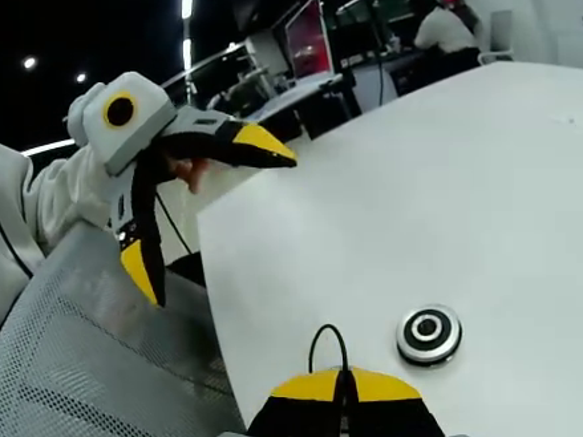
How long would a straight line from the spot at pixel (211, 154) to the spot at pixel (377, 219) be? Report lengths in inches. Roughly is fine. 7
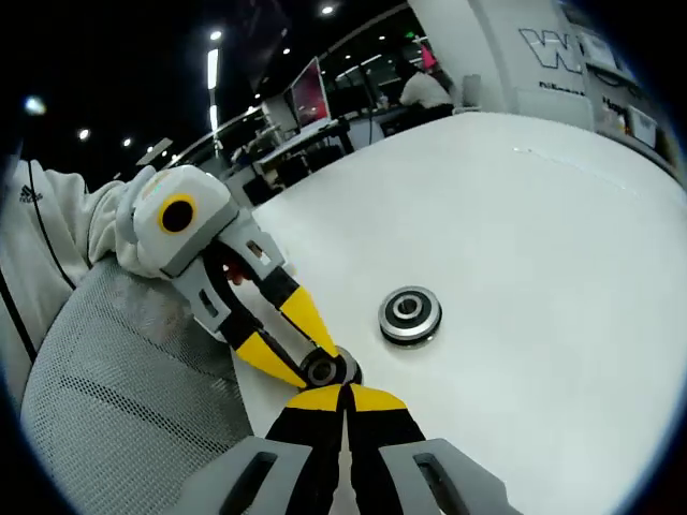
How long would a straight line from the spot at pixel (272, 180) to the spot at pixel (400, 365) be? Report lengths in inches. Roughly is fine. 139
